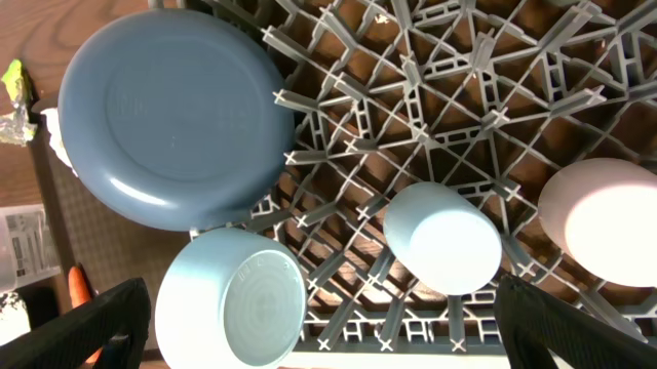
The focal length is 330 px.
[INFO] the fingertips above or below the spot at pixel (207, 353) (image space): above
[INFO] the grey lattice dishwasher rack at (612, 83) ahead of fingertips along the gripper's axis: 20 centimeters
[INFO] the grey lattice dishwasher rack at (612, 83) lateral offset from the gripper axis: right: 22 centimeters
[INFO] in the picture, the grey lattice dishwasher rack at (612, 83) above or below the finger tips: above
